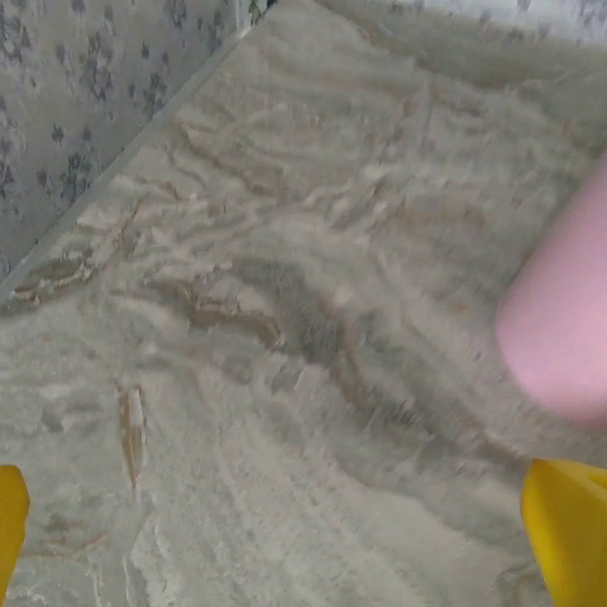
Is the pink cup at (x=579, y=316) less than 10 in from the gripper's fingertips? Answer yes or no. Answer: Yes.
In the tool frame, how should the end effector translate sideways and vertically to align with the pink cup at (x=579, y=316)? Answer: Right 5.2 in, then down 0.9 in.
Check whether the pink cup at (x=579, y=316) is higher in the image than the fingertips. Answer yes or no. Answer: Yes.
